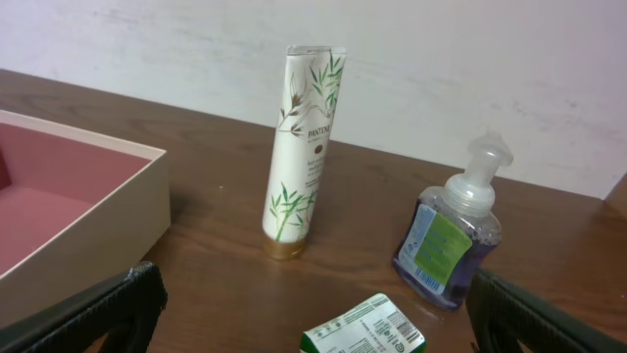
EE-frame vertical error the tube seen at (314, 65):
up by 4.6 centimetres
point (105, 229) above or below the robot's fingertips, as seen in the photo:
above
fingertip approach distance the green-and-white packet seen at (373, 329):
10.5 centimetres
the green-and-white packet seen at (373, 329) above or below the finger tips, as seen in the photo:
below
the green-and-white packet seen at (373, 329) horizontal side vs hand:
right
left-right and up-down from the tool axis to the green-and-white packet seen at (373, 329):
right by 4.9 centimetres, down by 14.4 centimetres
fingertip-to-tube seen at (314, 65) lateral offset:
right by 0.2 centimetres
